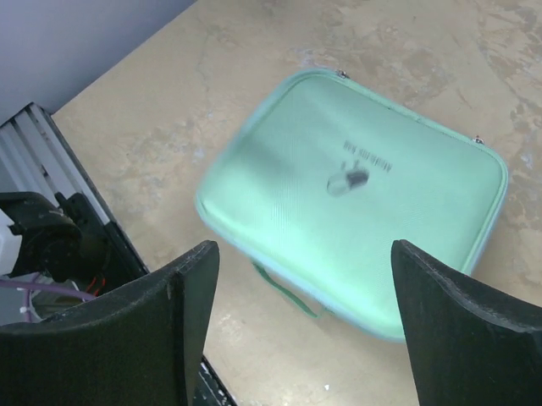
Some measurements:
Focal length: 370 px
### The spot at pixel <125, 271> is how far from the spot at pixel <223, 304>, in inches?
Somewhere around 5.6in.

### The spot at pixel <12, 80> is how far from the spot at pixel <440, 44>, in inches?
Somewhere around 24.9in.

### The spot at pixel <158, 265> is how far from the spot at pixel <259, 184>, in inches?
Somewhere around 8.2in.

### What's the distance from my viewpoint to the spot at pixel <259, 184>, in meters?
About 0.390m from the camera.

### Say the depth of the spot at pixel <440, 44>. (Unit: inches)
About 19.4in.

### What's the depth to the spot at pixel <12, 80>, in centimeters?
It's about 59.3cm away.

